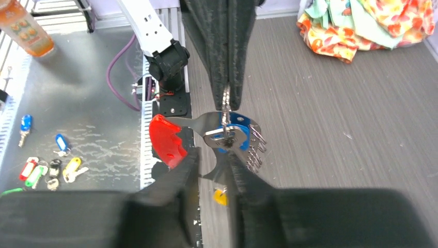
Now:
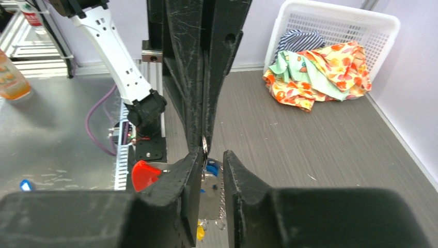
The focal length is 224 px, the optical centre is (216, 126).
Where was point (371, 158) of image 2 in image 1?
[421, 115]
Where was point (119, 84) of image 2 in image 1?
[138, 34]
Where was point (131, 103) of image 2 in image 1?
[152, 55]
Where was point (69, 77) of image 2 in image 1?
[90, 31]
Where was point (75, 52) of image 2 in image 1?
[93, 3]
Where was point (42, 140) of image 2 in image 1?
[70, 96]
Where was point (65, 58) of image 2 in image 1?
[83, 10]
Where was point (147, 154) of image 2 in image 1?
[172, 110]
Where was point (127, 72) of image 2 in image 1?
[146, 19]
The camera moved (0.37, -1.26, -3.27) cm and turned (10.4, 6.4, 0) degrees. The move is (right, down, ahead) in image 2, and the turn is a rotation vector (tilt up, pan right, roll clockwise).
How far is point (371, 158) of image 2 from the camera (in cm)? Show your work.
Match in image 1: (421, 115)
Lens distortion: small
Corrected for the turn = (421, 115) rotated by (-10.4, -6.4, 0) degrees = (380, 155)
Disparity in x = 380 − 371 = 9 px, too small to triangulate
Estimated depth ≈ 63.9 cm
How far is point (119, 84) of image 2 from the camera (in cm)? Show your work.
Match in image 1: (138, 34)
Lens distortion: small
Corrected for the turn = (138, 34) rotated by (-10.4, -6.4, 0) degrees = (114, 76)
Disparity in y = 76 − 84 = -8 px, too small to triangulate
Estimated depth ≈ 48.6 cm
